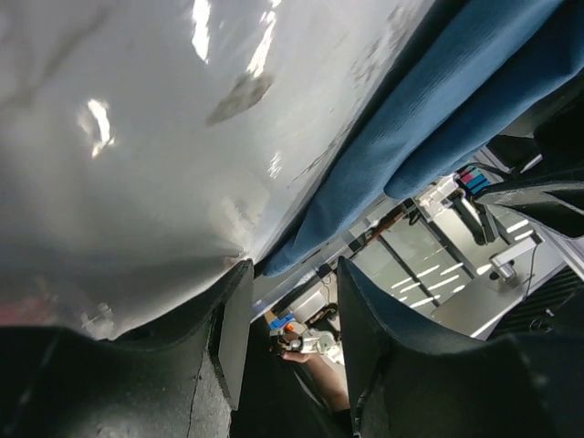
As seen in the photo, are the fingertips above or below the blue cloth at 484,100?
below
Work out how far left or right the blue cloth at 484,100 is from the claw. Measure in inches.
3.5 in to the right
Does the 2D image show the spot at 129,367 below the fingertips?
yes
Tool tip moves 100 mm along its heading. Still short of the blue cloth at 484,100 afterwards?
no
